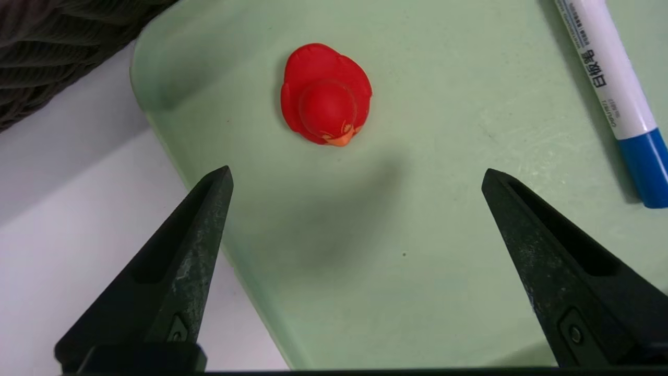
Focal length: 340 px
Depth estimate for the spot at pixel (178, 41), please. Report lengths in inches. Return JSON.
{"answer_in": 8}
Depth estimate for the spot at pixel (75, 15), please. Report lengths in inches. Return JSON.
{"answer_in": 5}
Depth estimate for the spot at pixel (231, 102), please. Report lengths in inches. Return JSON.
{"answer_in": 8}
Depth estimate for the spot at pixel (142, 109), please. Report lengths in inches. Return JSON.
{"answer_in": 8}
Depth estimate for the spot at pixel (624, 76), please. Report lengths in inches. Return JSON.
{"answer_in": 6}
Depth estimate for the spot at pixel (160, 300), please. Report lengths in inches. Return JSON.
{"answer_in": 3}
